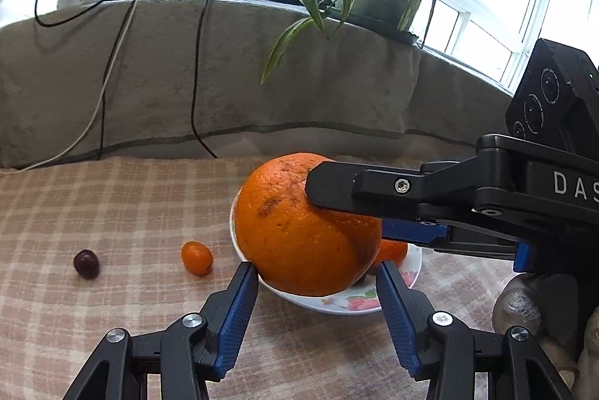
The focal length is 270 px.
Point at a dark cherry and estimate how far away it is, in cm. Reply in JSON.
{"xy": [86, 264], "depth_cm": 15.7}
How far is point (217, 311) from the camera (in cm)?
8.0
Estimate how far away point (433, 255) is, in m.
0.292
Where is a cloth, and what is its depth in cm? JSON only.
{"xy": [316, 397], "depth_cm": 14.7}
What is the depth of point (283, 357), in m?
0.168
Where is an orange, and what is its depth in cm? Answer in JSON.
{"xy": [304, 248], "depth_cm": 10.3}
